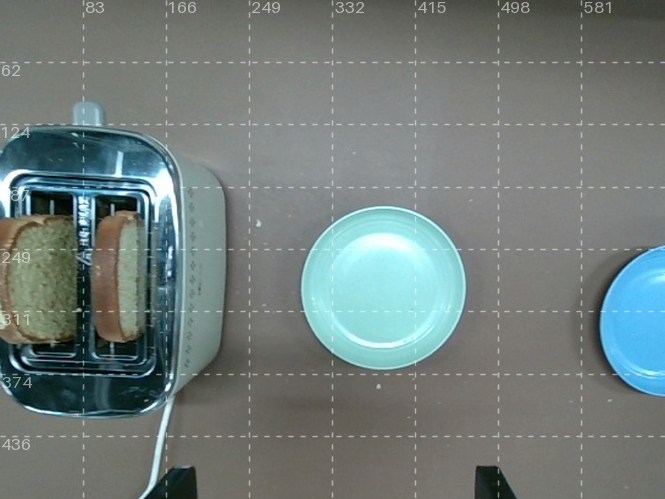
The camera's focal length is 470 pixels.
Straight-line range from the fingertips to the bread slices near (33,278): 339 millimetres.
